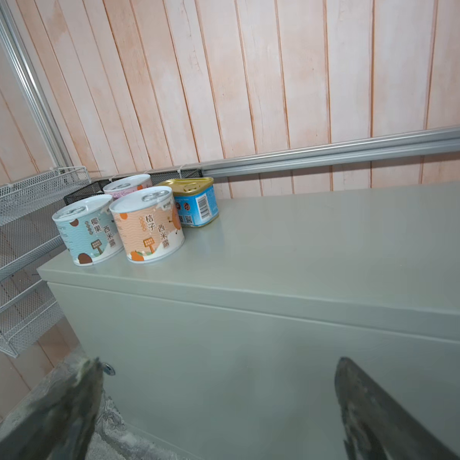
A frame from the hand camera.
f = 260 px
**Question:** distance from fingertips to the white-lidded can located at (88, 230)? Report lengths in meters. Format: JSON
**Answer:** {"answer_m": 0.265}

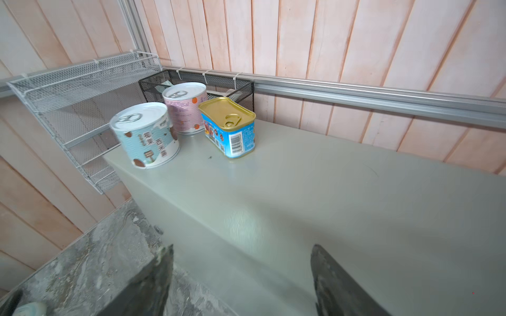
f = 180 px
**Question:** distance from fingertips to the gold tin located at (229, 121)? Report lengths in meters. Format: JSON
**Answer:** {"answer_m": 0.168}

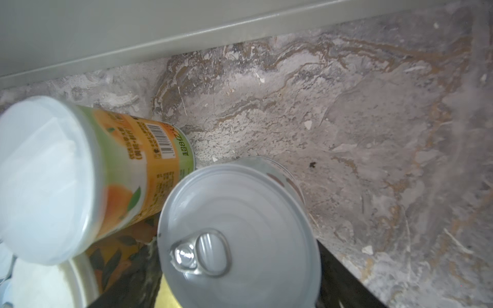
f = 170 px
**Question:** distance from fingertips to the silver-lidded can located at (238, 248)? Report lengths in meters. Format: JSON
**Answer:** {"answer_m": 0.020}

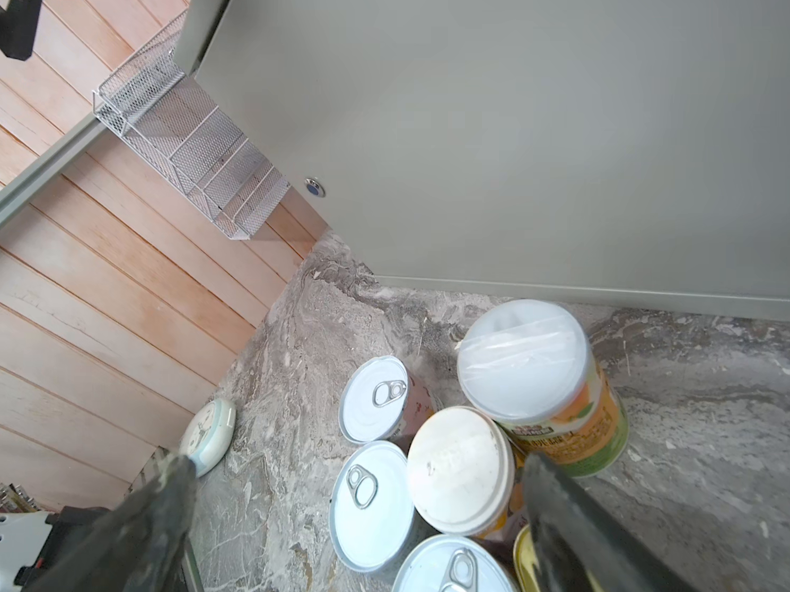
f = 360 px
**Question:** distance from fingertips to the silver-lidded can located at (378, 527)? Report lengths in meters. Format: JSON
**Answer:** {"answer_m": 0.172}

